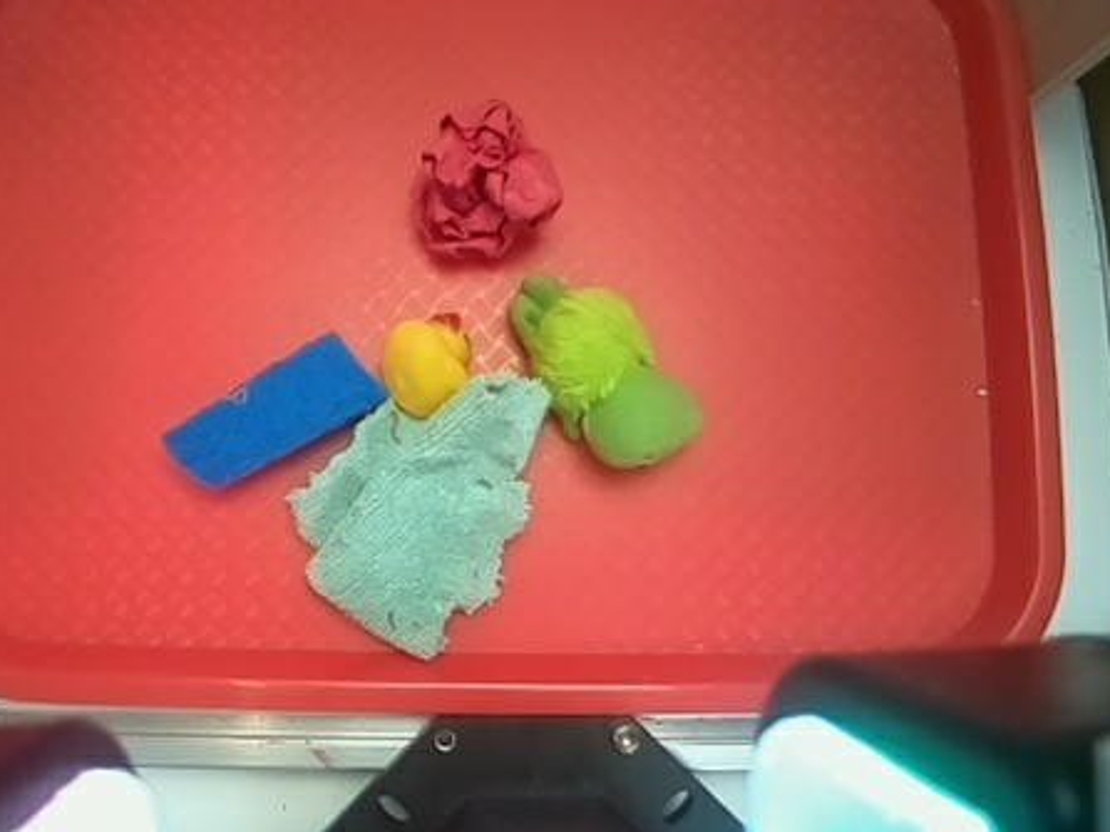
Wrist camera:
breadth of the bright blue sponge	2.7 cm
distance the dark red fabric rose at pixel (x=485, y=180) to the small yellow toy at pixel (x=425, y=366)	6.3 cm
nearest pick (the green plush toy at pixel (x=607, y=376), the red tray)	the green plush toy
